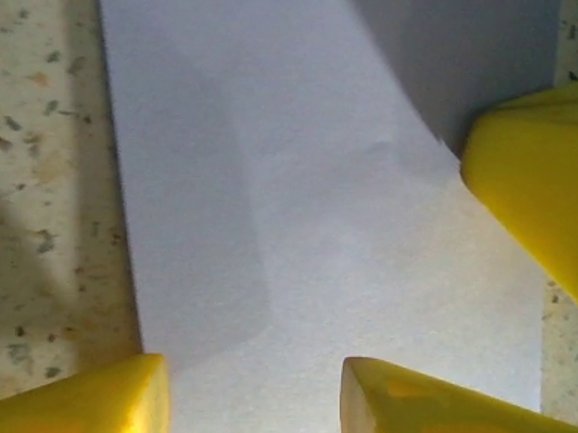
Give me the range from the camera to the surface at (215, 204).
Answer:
9.8 centimeters
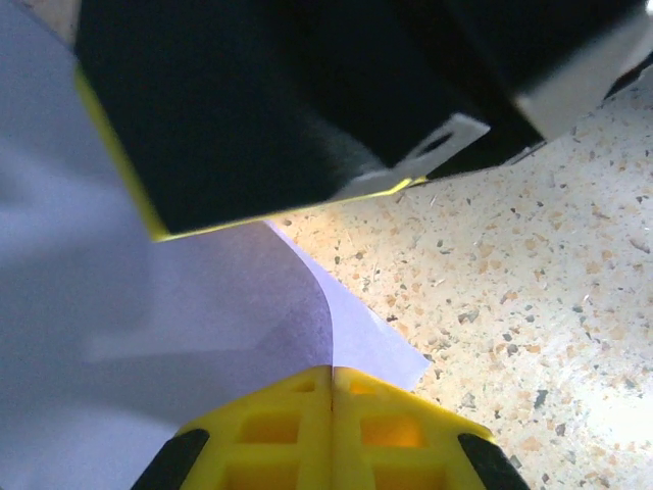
Give me the range from the camera to the surface at (551, 393).
Answer:
10.8 centimeters
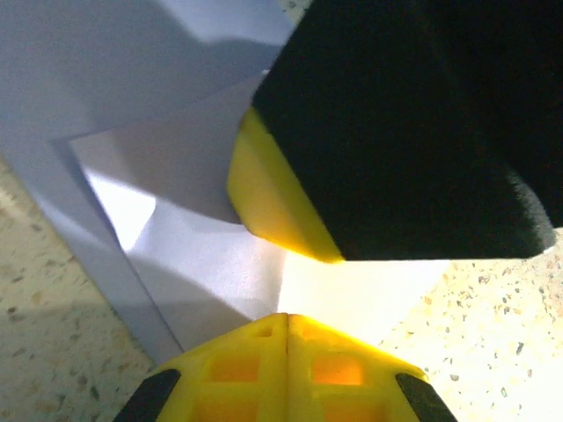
Give me the range from the camera to the surface at (289, 337).
Answer:
7.8 centimeters
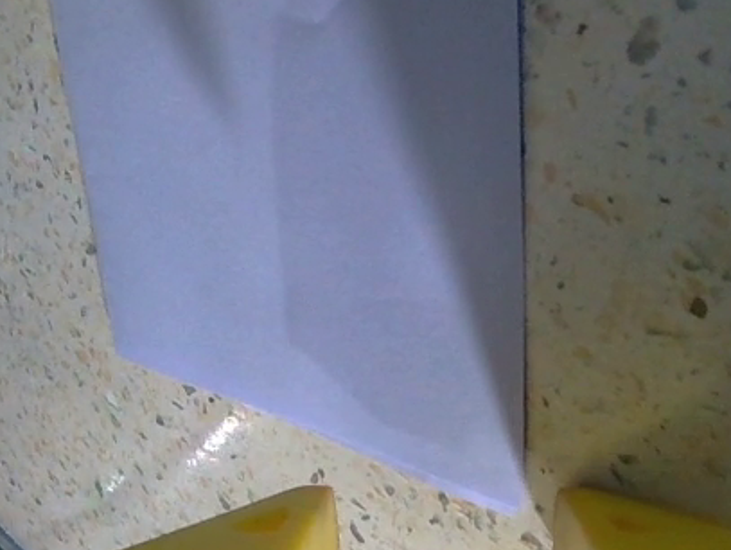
Give me the range from the camera to the surface at (351, 115).
Answer:
9.5 centimeters
